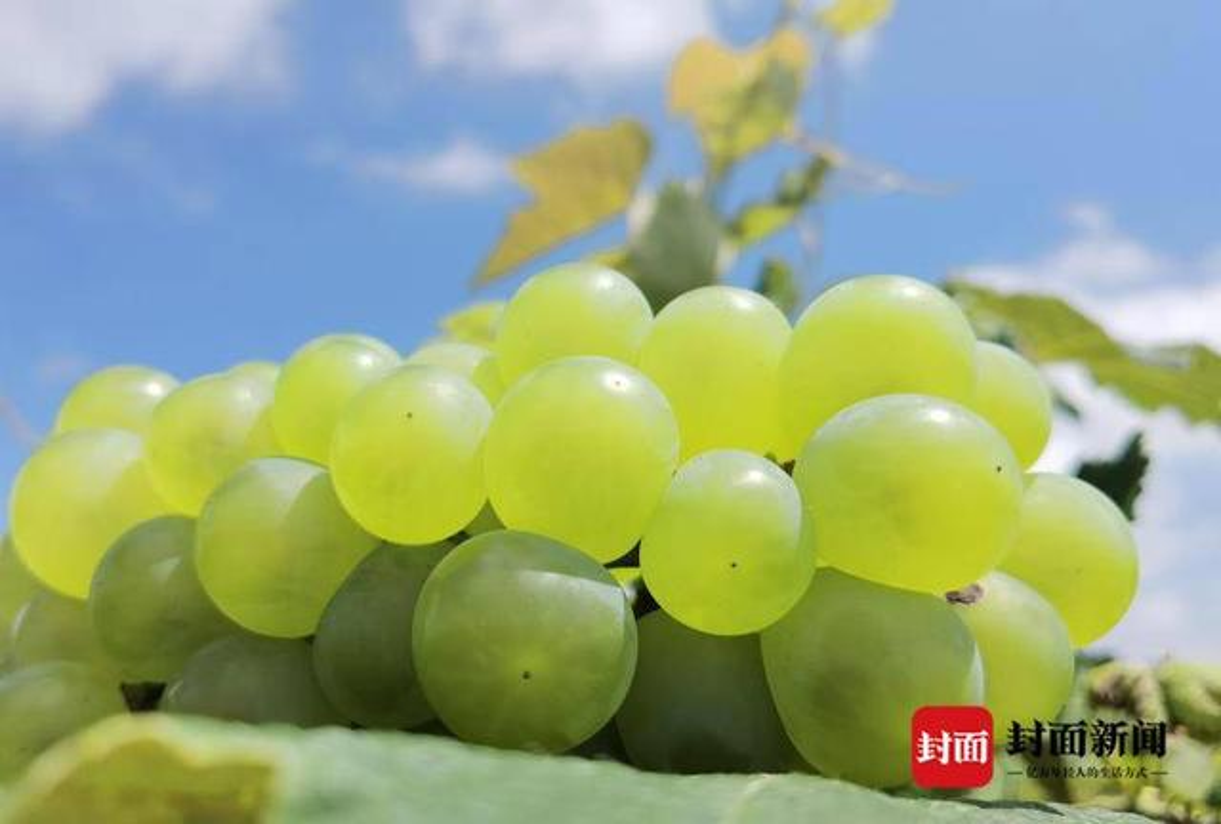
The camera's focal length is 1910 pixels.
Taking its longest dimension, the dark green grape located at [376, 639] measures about 18 millimetres.
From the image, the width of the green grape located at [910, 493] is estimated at 19 millimetres.
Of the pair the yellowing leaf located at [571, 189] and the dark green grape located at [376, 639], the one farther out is the yellowing leaf.
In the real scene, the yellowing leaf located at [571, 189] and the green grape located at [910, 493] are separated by 256 millimetres, point to point.
